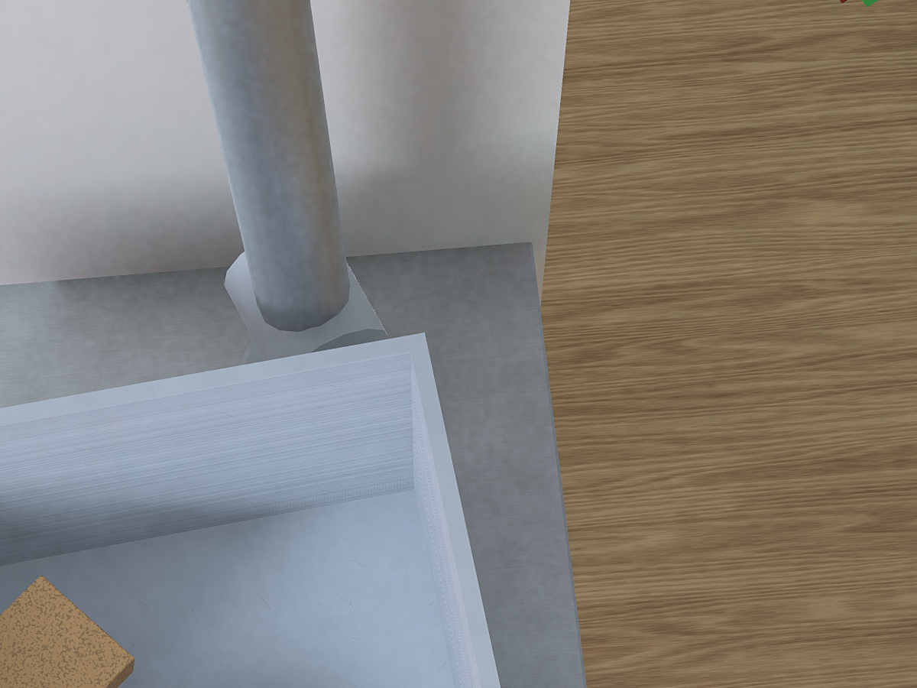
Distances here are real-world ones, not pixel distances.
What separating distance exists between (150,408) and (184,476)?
0.110 metres

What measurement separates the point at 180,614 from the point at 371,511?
13.8cm

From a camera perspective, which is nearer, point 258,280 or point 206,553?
point 258,280

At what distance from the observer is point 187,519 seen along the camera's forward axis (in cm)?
144.2

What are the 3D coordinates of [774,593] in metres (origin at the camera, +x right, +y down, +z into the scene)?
(0.336, 0.265, 2.420)

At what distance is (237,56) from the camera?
1062mm

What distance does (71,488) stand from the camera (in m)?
1.359

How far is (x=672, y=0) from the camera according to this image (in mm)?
2728

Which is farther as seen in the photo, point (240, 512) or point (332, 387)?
point (240, 512)

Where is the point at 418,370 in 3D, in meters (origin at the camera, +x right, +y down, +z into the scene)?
(-0.022, 0.015, 1.272)

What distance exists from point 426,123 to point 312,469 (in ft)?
0.737

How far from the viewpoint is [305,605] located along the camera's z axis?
1.441 meters

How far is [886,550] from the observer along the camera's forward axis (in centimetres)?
244.1

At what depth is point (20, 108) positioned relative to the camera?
1.332 metres

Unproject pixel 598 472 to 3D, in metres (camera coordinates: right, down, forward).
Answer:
(0.153, 0.140, 2.475)

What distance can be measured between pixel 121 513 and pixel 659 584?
3.633 ft

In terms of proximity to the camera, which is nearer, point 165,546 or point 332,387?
point 332,387

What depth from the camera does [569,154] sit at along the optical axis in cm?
263.9

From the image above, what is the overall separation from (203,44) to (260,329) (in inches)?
12.74

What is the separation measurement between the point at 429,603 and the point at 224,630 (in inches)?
5.13

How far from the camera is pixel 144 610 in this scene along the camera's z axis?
1439 millimetres
